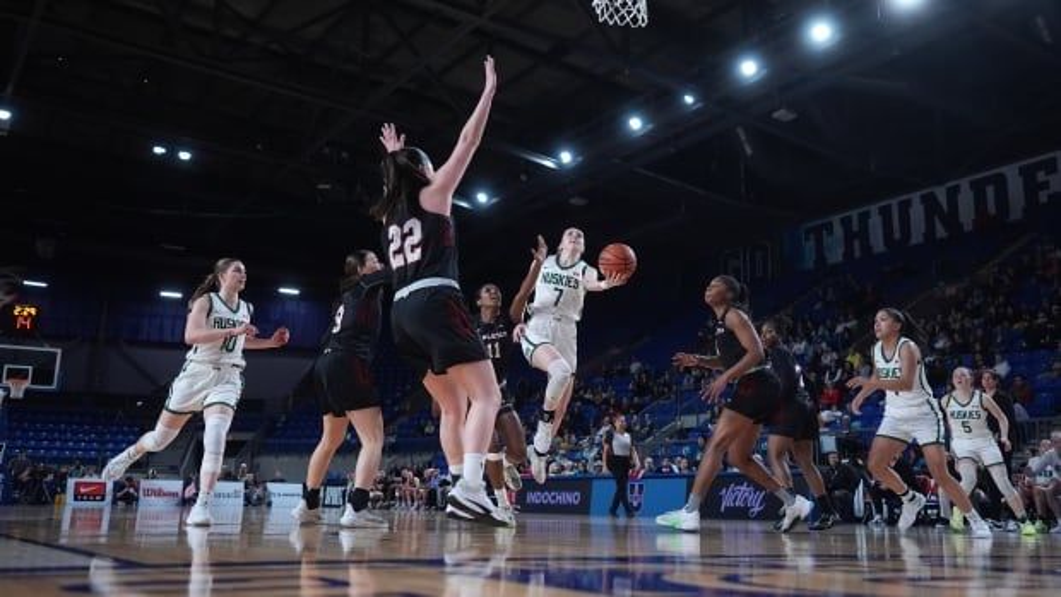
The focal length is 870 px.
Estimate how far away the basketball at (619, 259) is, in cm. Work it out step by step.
Edges: (597, 259), (636, 259)
True span ≈ 32.8 cm
Span in pixels = 636 - 597 = 39 px
Distance from the camera = focal length × true span / span in pixels = 870 × 32.8 / 39 = 731.7 cm
